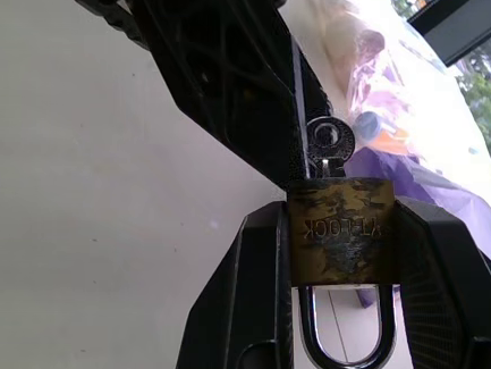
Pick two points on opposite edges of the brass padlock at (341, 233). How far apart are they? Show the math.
Real size: about 2.2 cm
Edges: (340, 178), (343, 283)
Size in the image = sqrt((343 - 340)^2 + (283 - 178)^2) = 105 px
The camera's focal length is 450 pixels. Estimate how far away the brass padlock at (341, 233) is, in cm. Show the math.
Depth = focal length * real size / size in the image = 450 * 2.2 / 105 = 9.4 cm
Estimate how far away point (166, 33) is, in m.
0.100
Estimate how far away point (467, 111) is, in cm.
49.8
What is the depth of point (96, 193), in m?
0.215
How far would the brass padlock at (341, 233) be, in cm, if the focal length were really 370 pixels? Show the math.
Depth = focal length * real size / size in the image = 370 * 2.2 / 105 = 7.8 cm
